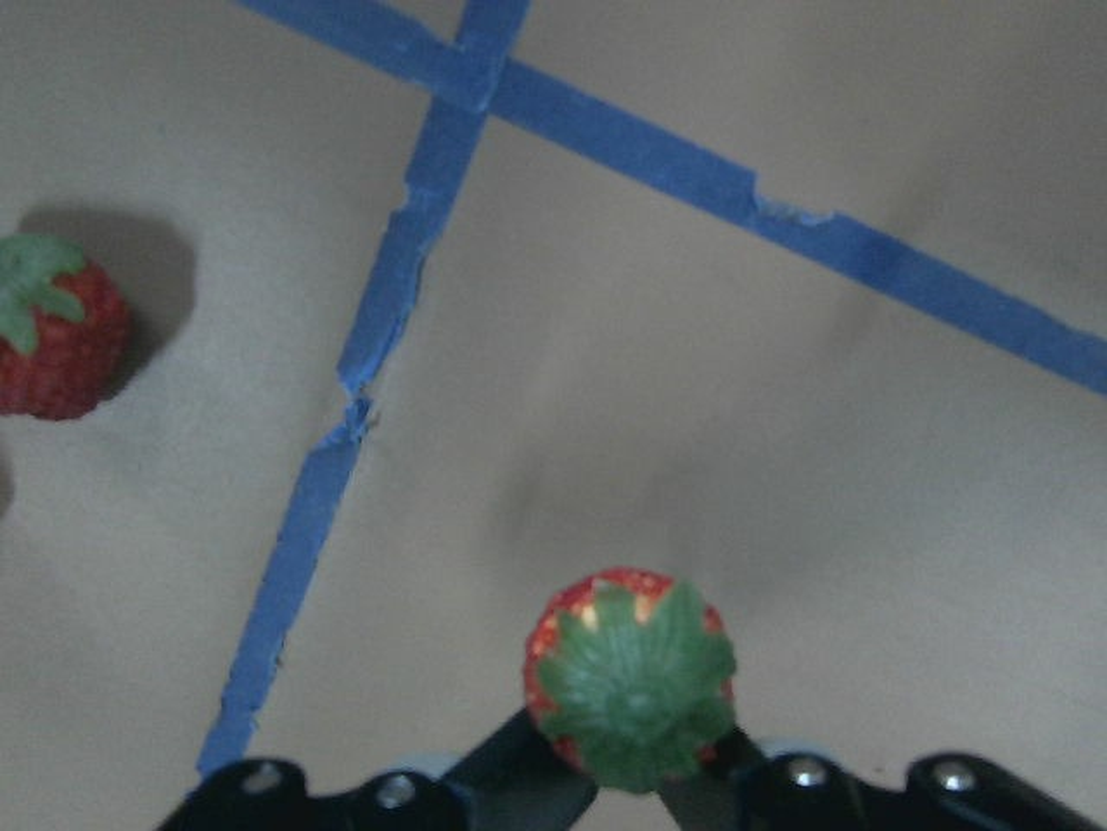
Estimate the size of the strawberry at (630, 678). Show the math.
Real span ≈ 3.2 cm
Opposite edges: (630, 568), (630, 790)
Span in the image = 790 - 568 = 222 px
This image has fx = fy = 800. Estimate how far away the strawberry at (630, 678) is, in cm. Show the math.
Depth = focal length · real span / span in the image = 800 · 3.2 / 222 = 11.5 cm
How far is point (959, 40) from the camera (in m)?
0.138
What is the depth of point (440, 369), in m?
0.158
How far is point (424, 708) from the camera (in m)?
0.188
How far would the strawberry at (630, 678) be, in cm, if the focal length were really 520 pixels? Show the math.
Depth = focal length · real span / span in the image = 520 · 3.2 / 222 = 7.5 cm
